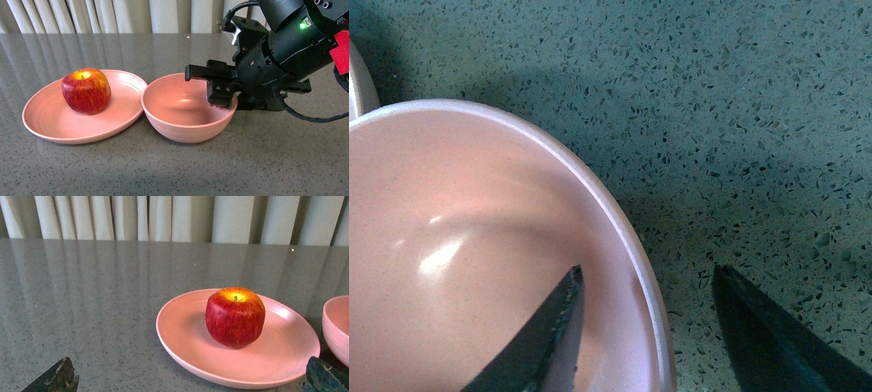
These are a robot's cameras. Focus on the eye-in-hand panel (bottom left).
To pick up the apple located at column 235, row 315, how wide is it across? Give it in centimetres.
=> It's about 6.8 cm across.
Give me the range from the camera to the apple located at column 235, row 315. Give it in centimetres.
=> Around 30.9 cm.
